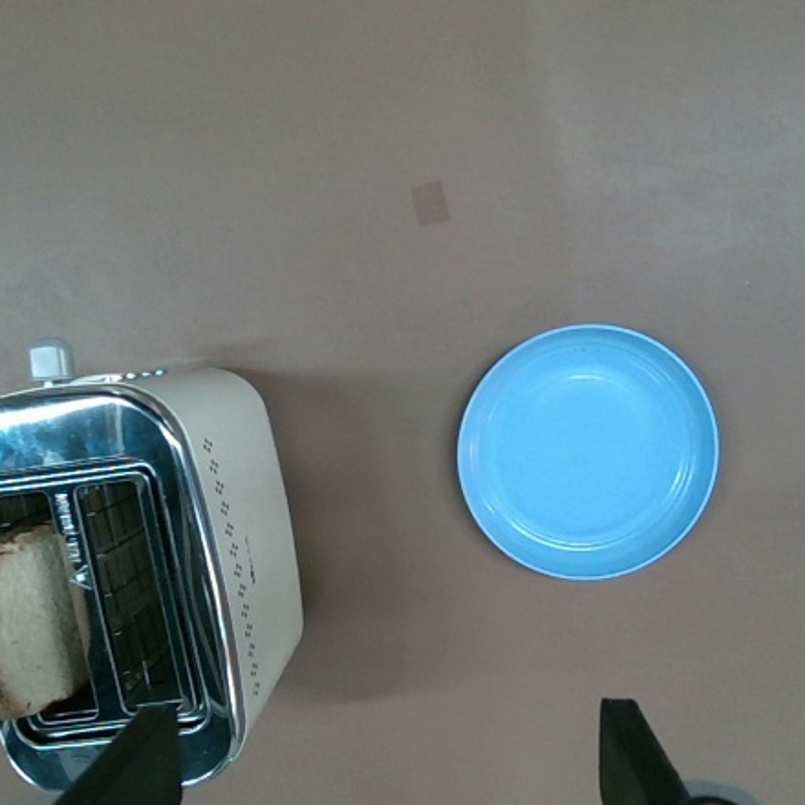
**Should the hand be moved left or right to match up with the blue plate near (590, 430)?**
Right

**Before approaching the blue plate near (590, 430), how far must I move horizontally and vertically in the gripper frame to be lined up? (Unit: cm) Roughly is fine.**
Right by 13 cm / up by 4 cm

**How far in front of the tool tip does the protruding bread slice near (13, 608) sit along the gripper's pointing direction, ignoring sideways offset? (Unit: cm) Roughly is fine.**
21 cm

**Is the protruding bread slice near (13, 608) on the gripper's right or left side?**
Left

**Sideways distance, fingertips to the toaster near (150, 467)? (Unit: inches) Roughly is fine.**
Left by 6 in

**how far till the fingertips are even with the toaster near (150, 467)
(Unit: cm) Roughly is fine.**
23 cm

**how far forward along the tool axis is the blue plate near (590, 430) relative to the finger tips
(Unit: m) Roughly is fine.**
0.40 m

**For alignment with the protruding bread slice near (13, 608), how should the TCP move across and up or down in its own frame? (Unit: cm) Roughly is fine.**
Left by 22 cm / down by 4 cm

